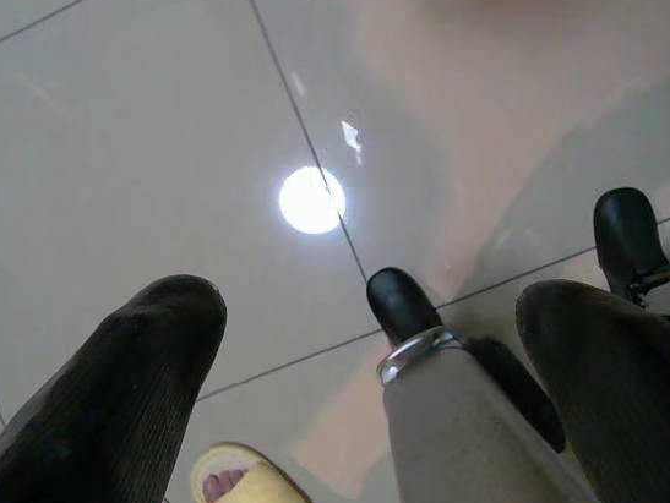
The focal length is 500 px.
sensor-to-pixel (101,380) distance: 65 mm
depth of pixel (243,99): 648 mm
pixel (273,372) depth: 669 mm
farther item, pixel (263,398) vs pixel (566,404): pixel (263,398)
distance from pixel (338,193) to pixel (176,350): 570 mm
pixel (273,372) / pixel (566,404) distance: 610 mm
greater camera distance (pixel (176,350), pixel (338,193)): pixel (338,193)
